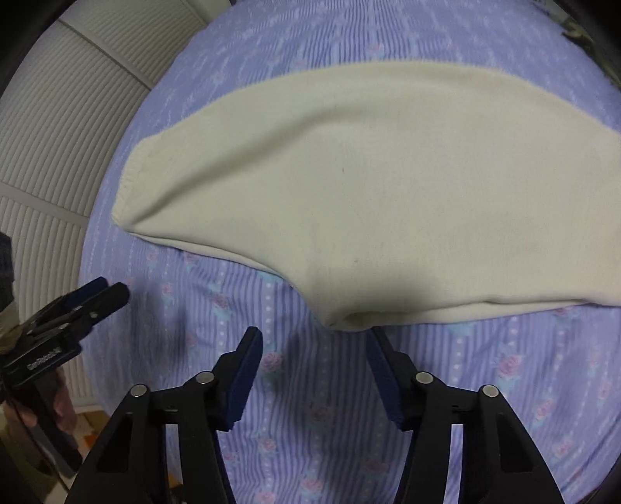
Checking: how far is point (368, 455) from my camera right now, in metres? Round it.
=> 0.13 m.
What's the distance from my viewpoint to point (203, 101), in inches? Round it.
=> 11 in.
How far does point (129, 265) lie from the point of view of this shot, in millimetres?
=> 263 mm.
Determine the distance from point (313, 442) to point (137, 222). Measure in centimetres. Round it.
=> 30 cm.
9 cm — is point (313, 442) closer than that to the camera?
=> Nope.
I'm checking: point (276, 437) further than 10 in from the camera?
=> Nope.
